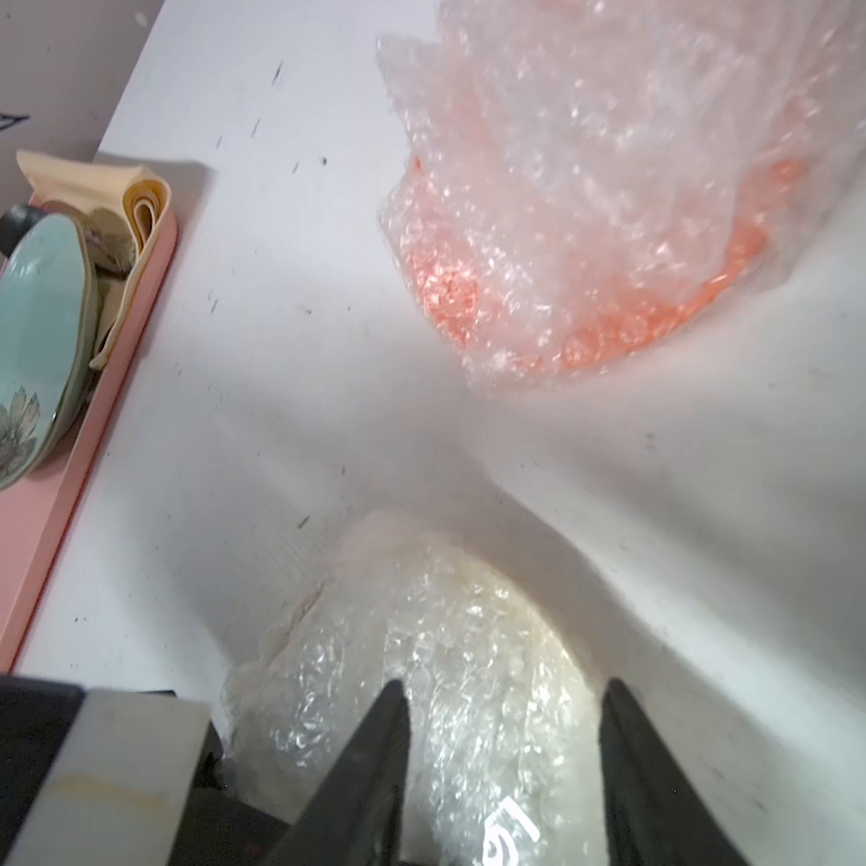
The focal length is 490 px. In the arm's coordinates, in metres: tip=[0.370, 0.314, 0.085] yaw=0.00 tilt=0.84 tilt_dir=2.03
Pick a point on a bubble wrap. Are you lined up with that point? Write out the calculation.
Bubble wrap: pixel (496, 729)
Where the gripper would land if lowered vertically: (605, 653)
Gap right in the image ≈ -0.028 m
Gap up in the image ≈ -0.019 m
Image right, in the arm's axes = (cos(yaw), sin(yaw)) = (cos(0.00), sin(0.00)) = (1.000, 0.000)
Image up, in the arm's axes = (-sin(yaw), cos(yaw)) = (0.000, 1.000)
Move = gap right × image right + gap up × image up = -0.028 × (1.000, 0.000) + (-0.019) × (0.000, 1.000) = (-0.028, -0.019) m
Goal = tip + move = (0.370, 0.314) + (-0.028, -0.019) = (0.342, 0.295) m
Length of the move = √((-0.028)² + (-0.019)²) = 0.034 m
Lined up (within 0.02 m)? 0.034 ≥ 0.02, so no
